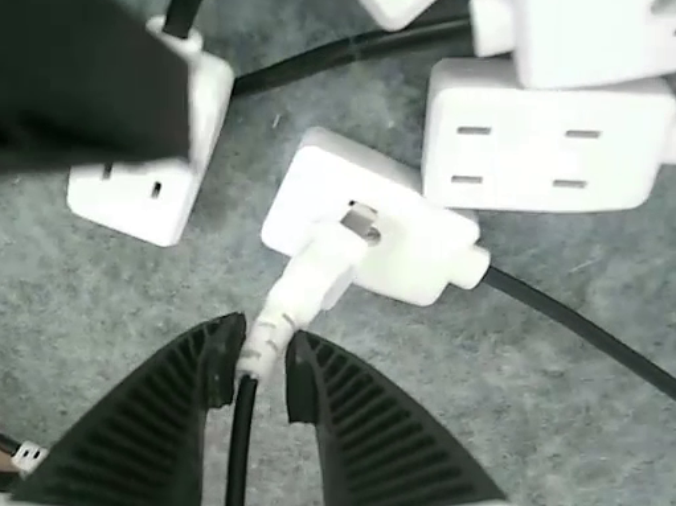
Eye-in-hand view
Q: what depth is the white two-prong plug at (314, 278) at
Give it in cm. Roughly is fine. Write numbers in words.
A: thirteen centimetres
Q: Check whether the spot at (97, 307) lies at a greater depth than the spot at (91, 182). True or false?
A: true
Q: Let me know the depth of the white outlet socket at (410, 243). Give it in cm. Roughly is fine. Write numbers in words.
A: fifteen centimetres
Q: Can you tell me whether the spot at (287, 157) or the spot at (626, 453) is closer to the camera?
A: the spot at (287, 157)
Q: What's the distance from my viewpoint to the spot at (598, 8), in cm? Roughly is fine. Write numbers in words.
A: eleven centimetres
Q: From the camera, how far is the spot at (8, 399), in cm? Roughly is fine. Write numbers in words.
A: twenty-two centimetres
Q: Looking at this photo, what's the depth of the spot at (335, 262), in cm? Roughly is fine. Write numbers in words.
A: fourteen centimetres
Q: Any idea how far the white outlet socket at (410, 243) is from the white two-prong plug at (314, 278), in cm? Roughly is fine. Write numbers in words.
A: three centimetres
